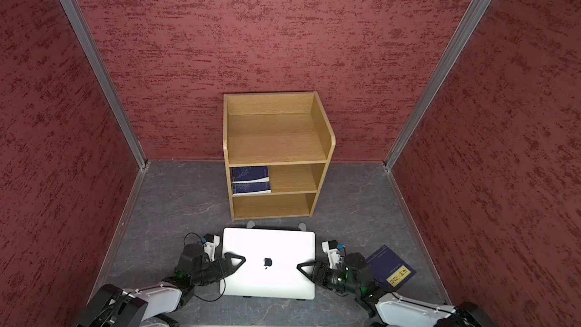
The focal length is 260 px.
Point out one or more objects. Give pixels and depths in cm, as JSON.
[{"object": "blue books on shelf", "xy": [245, 181], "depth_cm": 90.4}, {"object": "wooden bookshelf cabinet", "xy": [278, 146], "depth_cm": 83.0}]
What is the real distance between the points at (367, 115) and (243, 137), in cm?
56.4
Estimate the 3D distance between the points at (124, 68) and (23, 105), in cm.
38.4
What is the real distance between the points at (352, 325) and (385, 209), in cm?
49.4
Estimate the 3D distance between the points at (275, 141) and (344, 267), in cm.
43.3
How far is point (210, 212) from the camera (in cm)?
105.5
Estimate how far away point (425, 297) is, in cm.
84.9
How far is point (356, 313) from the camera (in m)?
0.817
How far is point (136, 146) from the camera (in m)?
1.174
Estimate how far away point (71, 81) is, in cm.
79.0
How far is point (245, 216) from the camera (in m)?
1.013
